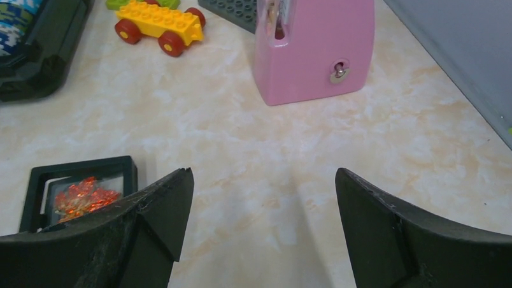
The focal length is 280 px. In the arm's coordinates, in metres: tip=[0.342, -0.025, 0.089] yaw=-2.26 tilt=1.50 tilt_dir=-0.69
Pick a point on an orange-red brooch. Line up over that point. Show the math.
Orange-red brooch: pixel (83, 195)
Where the gripper would land: (270, 223)
Error right in the image ~ -0.141 m
Error up in the image ~ 0.016 m
Image right, in the arm's axes = (cos(yaw), sin(yaw)) = (cos(-2.26), sin(-2.26)) = (-0.636, -0.772)
Image up, in the arm's axes = (-sin(yaw), cos(yaw)) = (0.772, -0.636)
Move = error right * image right + error up * image up = -0.141 * (-0.636, -0.772) + 0.016 * (0.772, -0.636) = (0.102, 0.099) m
Target = tip + move = (0.342, -0.025) + (0.102, 0.099) = (0.444, 0.074) m
Length of the move = sqrt(0.102**2 + 0.099**2) = 0.142 m
Lined up to begin with (within 0.02 m)? 0.142 >= 0.02, so no
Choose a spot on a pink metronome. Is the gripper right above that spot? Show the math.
Pink metronome: pixel (315, 46)
Where the gripper would land: (270, 223)
Error right in the image ~ 0.043 m
Error up in the image ~ 0.126 m
Image right, in the arm's axes = (cos(yaw), sin(yaw)) = (cos(-2.26), sin(-2.26)) = (-0.636, -0.772)
Image up, in the arm's axes = (-sin(yaw), cos(yaw)) = (0.772, -0.636)
Move = error right * image right + error up * image up = 0.043 * (-0.636, -0.772) + 0.126 * (0.772, -0.636) = (0.070, -0.113) m
Target = tip + move = (0.342, -0.025) + (0.070, -0.113) = (0.412, -0.138) m
Length of the move = sqrt(0.070**2 + (-0.113)**2) = 0.133 m
Lined up (within 0.02 m)? 0.133 >= 0.02, so no
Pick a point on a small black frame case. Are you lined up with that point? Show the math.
Small black frame case: pixel (79, 167)
Where the gripper would land: (270, 223)
Error right in the image ~ -0.146 m
Error up in the image ~ 0.036 m
Image right, in the arm's axes = (cos(yaw), sin(yaw)) = (cos(-2.26), sin(-2.26)) = (-0.636, -0.772)
Image up, in the arm's axes = (-sin(yaw), cos(yaw)) = (0.772, -0.636)
Move = error right * image right + error up * image up = -0.146 * (-0.636, -0.772) + 0.036 * (0.772, -0.636) = (0.121, 0.090) m
Target = tip + move = (0.342, -0.025) + (0.121, 0.090) = (0.463, 0.065) m
Length of the move = sqrt(0.121**2 + 0.090**2) = 0.151 m
Lined up (within 0.02 m)? 0.151 >= 0.02, so no
